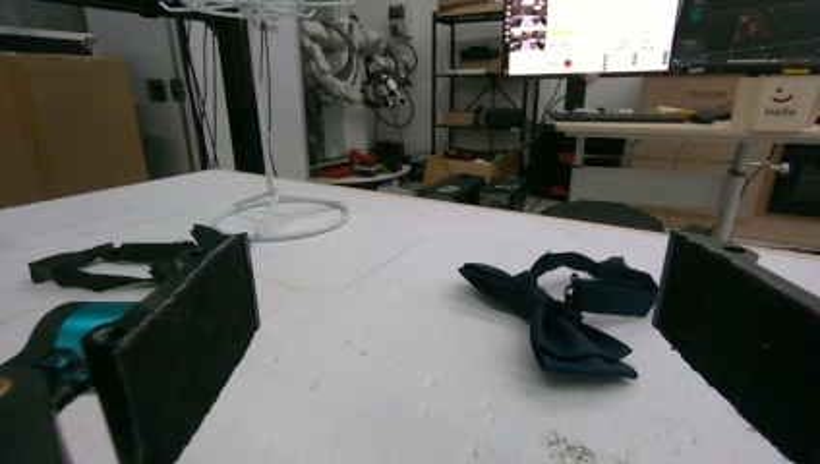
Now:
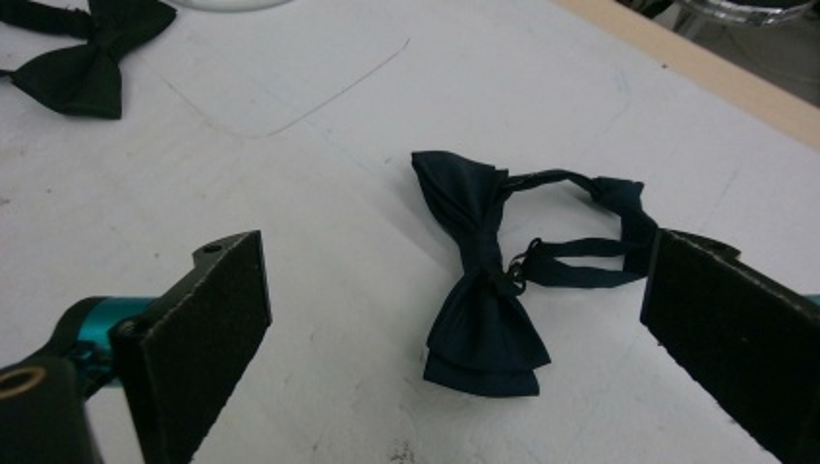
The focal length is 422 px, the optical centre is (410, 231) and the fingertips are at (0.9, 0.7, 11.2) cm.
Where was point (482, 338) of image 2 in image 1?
[571, 339]
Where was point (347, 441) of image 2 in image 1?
[501, 442]
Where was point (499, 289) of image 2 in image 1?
[566, 308]
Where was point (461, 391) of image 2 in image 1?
[577, 385]
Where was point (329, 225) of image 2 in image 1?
[413, 322]
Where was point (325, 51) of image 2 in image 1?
[365, 247]
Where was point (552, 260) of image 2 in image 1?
[592, 290]
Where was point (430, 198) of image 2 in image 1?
[482, 286]
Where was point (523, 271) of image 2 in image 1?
[575, 301]
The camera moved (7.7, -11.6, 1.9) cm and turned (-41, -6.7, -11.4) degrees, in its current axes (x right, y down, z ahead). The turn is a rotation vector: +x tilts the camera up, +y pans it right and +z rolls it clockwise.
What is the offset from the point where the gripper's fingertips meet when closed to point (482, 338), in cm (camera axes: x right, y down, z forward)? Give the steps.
Match in image 1: (571, 339)
Lens distortion: small
With the camera's turn undone = (571, 339) rotated by (41, 6.7, 11.4) degrees = (648, 60)
Parallax in y = 60 - 338 = -278 px
Pixels from centre = 60 - 231 = -171 px
Depth = (focal length * move down - pixels from centre * move ahead) / parallax = (422 * (-11.6) - (-171) * 1.9) / (-278) = (-4895.2 - (-324.9)) / (-278) = -4570.3 / (-278) = 16.4 cm
Right of the camera = (x - centre x) * depth / focal length = (482 - 410) * 16.4 / 422 = 2.8 cm
Down from the camera = (y - centre y) * depth / focal length = (338 - 231) * 16.4 / 422 = 4.2 cm
Offset = (right, down, depth) - fingertips = (2.8, 4.2, 16.4) - (0.9, 0.7, 11.2) = (1.9, 3.5, 5.2) cm
Between the fingers? no
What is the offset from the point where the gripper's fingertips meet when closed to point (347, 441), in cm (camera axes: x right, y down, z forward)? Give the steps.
Match in image 1: (501, 442)
Lens distortion: small
With the camera's turn undone = (501, 442) rotated by (41, 6.7, 11.4) degrees = (534, 143)
Parallax in y = 143 - 441 = -298 px
Pixels from centre = 143 - 231 = -88 px
Depth = (focal length * move down - pixels from centre * move ahead) / parallax = (422 * (-11.6) - (-88) * 1.9) / (-298) = (-4895.2 - (-167.2)) / (-298) = -4728 / (-298) = 15.9 cm
Right of the camera = (x - centre x) * depth / focal length = (347 - 410) * 15.9 / 422 = -2.4 cm
Down from the camera = (y - centre y) * depth / focal length = (441 - 231) * 15.9 / 422 = 7.9 cm
Offset = (right, down, depth) - fingertips = (-2.4, 7.9, 15.9) - (0.9, 0.7, 11.2) = (-3.3, 7.2, 4.7) cm
Between the fingers? no
